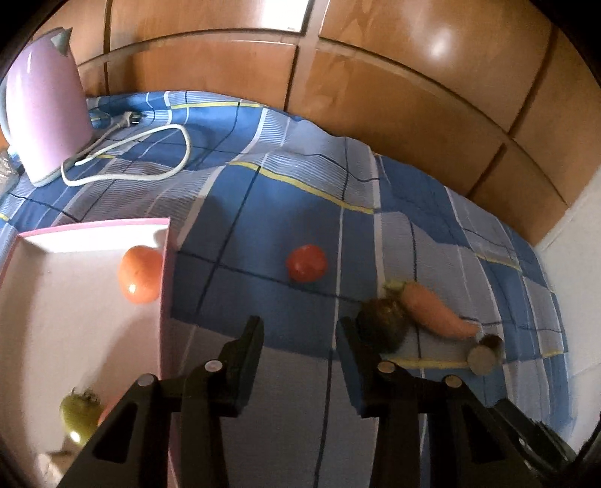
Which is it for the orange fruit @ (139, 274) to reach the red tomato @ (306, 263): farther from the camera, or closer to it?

farther

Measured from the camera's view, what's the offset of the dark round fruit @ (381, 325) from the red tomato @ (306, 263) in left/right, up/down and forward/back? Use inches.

2.0 to the right, 1.7 down, 0.7 back

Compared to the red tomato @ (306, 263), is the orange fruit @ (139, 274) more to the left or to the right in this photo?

left

